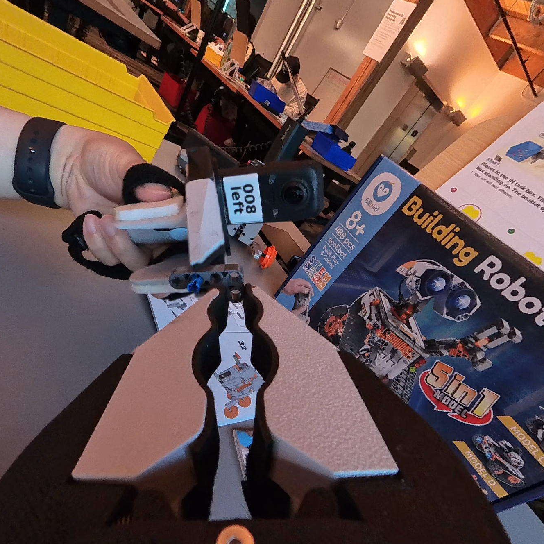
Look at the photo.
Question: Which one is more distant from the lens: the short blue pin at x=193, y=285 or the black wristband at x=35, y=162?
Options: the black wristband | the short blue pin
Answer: the black wristband

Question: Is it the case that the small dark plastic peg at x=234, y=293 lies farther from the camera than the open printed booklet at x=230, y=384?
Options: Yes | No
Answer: No

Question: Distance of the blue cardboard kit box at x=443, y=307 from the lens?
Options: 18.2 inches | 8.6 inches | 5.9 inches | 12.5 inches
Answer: 12.5 inches

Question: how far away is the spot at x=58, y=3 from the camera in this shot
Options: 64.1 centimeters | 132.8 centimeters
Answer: 132.8 centimeters

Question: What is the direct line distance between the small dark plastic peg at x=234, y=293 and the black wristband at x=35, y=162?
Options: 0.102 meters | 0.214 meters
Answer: 0.214 meters

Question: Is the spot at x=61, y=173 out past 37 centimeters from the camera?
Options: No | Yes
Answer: No

